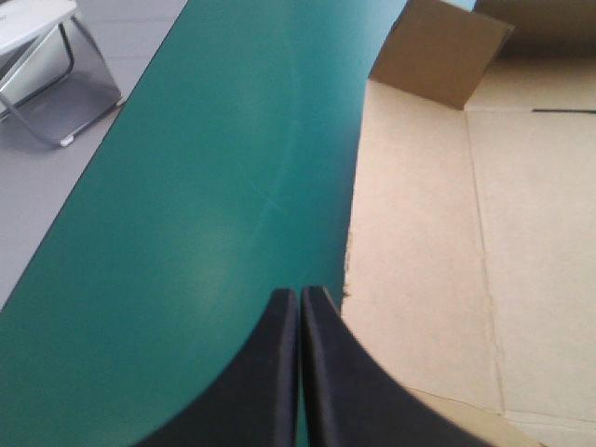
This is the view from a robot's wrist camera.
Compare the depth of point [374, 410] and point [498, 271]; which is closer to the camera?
point [374, 410]
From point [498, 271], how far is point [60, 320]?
about 32.4 centimeters
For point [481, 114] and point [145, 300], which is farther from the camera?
point [481, 114]
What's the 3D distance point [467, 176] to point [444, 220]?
about 5.6 centimeters
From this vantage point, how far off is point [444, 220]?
about 36.1 centimeters
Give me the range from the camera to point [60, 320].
about 34.8 centimeters
